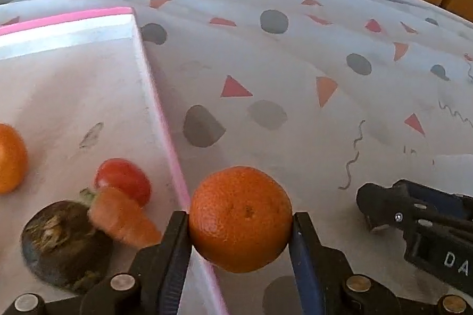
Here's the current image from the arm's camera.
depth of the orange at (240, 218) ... 10.5 cm.
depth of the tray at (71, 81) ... 22.1 cm.
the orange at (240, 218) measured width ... 3.6 cm.
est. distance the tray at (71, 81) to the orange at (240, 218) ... 18.4 cm.
